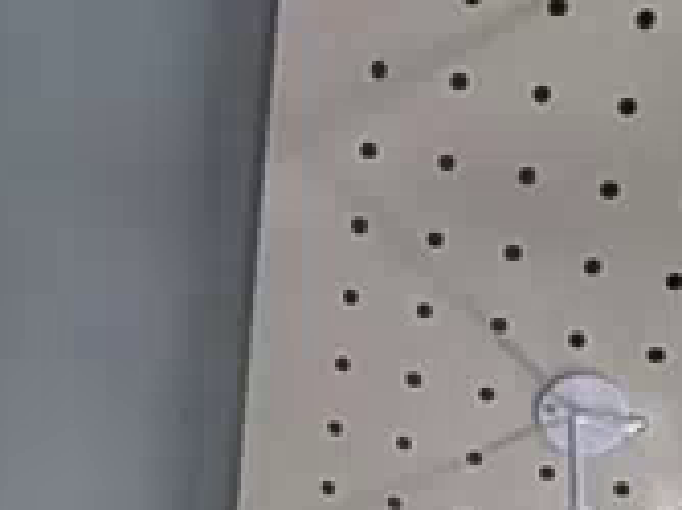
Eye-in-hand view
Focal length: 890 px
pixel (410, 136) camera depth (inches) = 12.6
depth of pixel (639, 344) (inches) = 12.7
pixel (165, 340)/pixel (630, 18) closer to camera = pixel (630, 18)
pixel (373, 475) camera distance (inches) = 14.4
